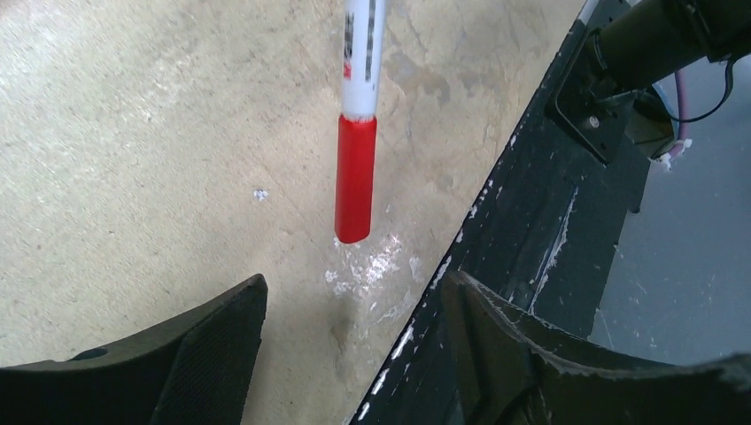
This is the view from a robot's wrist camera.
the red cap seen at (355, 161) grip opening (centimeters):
1.0
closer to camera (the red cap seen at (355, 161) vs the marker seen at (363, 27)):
marker
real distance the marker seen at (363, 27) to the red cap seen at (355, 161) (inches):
1.4
